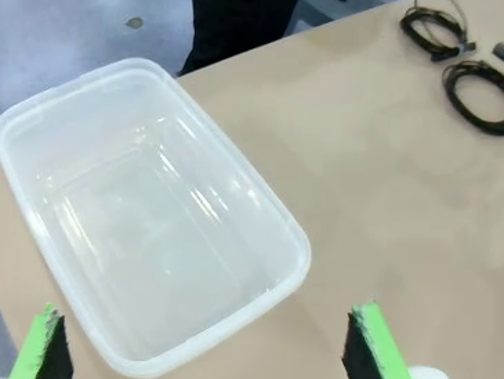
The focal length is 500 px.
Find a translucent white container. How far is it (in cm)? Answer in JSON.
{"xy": [169, 244], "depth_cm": 56.5}
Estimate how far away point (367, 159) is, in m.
0.649
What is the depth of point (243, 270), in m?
0.547
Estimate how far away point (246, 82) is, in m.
0.720
